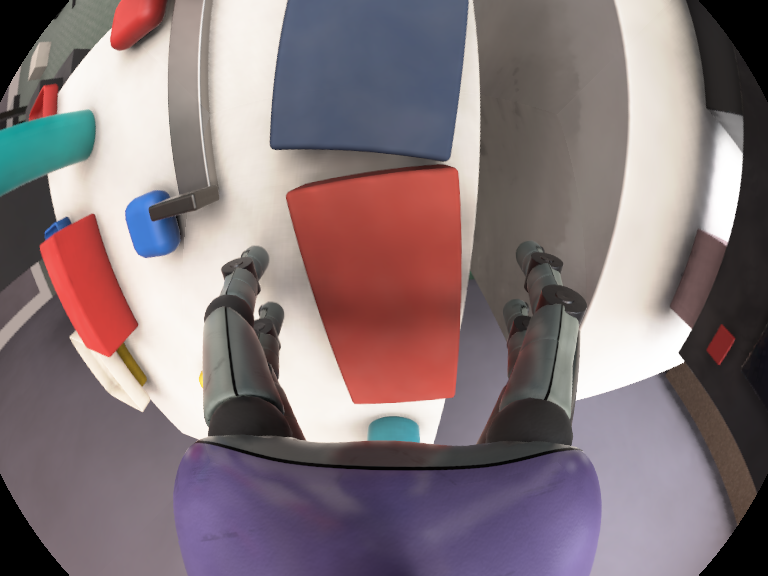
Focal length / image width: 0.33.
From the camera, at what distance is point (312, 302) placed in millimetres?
171

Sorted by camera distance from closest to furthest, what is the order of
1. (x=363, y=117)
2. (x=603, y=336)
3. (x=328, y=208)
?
(x=363, y=117)
(x=328, y=208)
(x=603, y=336)

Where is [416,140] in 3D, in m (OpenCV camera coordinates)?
(0.013, -0.060, 0.092)

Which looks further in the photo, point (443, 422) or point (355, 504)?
point (443, 422)

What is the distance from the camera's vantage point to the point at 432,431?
0.850ft

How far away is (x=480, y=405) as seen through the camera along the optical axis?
1.724 feet

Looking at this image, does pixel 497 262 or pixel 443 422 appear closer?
pixel 497 262

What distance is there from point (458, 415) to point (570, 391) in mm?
548

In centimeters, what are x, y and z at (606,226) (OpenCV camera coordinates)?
(12.1, -3.4, 10.0)

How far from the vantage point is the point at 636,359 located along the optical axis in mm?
146

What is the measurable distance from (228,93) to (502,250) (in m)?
0.280

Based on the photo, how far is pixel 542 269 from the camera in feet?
0.297

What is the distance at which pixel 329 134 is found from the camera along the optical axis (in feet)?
0.300

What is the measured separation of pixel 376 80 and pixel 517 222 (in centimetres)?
19.0

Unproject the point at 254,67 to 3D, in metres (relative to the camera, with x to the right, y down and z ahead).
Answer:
(-0.072, -0.123, 0.093)

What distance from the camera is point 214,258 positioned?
0.511ft

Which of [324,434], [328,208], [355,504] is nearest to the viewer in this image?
[355,504]

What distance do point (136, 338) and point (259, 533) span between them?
1.185ft

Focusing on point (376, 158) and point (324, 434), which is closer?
point (376, 158)

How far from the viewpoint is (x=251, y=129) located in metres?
0.113

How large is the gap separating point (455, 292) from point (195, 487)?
0.424ft

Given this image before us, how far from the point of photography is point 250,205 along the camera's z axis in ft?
0.448

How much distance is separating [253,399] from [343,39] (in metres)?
0.127
